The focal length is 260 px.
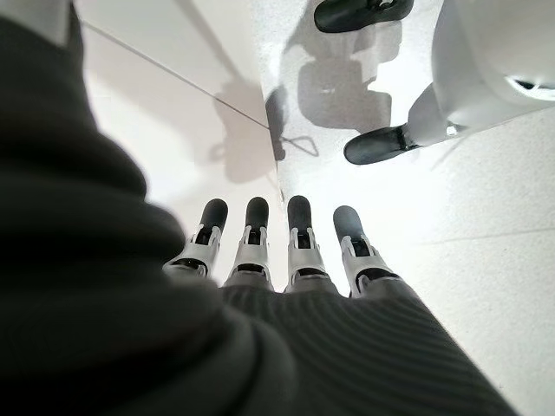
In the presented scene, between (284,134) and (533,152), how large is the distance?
44.1cm

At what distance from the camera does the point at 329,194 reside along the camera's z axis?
535 mm

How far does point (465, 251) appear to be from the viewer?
0.48 metres

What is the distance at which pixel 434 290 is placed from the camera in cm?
50.8

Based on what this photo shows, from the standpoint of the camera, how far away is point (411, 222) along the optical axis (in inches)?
19.80

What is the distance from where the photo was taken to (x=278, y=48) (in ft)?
1.70

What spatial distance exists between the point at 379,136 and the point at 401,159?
0.07m

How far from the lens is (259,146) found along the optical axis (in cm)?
40.4

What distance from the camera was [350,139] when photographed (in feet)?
1.67

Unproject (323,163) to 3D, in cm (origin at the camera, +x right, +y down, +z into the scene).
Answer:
(14.2, -9.6, 53.0)

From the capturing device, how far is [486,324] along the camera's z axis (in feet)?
1.61

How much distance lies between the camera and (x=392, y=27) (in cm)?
46.7

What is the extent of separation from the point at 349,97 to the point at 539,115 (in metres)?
0.32

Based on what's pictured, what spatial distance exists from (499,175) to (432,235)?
0.15m

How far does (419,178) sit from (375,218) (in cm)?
10.9

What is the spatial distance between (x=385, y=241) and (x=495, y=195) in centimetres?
20.3

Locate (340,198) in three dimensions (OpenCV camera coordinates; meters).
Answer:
(0.178, -0.023, 0.530)

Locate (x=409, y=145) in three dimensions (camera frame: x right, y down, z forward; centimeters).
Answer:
(26.7, -11.1, 44.1)
